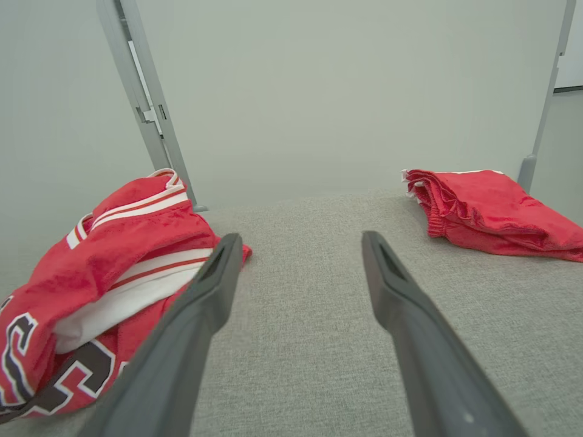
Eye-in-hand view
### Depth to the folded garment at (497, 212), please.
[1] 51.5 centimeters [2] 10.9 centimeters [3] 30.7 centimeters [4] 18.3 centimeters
3

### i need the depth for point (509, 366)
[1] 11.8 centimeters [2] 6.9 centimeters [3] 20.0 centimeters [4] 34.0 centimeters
3

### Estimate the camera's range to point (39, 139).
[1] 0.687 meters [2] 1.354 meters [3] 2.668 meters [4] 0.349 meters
1

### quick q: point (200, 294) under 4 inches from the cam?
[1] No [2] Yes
2

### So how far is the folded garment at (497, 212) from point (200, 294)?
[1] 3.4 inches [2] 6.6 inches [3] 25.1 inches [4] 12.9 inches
4

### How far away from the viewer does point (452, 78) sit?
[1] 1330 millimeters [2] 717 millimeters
2

